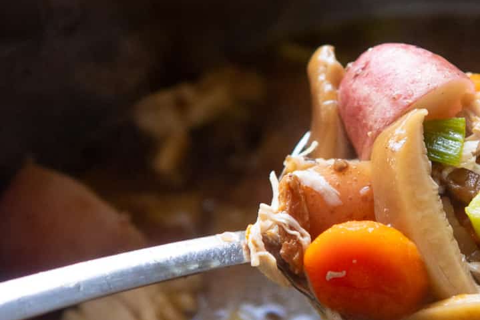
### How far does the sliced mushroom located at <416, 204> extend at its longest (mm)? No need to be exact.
approximately 38 millimeters

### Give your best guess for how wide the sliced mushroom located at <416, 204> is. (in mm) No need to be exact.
approximately 14 millimeters

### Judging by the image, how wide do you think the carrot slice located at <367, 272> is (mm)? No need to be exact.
approximately 27 millimeters

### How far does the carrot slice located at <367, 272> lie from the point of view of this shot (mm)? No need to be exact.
approximately 367 millimeters

